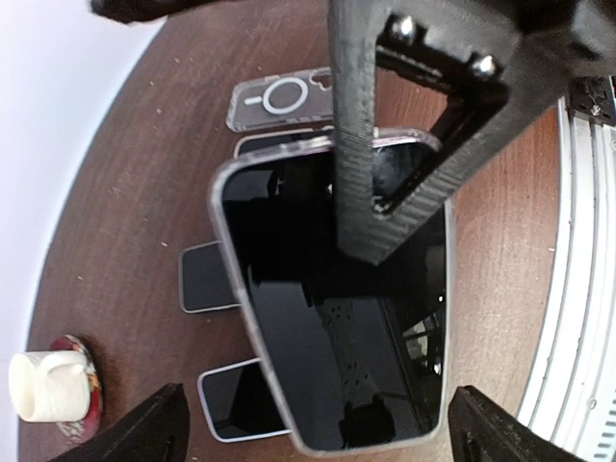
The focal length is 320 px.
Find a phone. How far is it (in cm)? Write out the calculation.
Pixel: (347, 332)
Endpoints: (245, 315), (450, 272)
Size in the image = sqrt((450 - 245)^2 + (315 - 272)^2) = 209 px
Actual size ≈ 7.3 cm
Depth = focal length * actual size / size in the image = 320 * 7.3 / 209 = 11.2 cm
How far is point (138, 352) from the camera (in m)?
0.335
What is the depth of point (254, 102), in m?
0.374
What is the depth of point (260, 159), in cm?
9.2
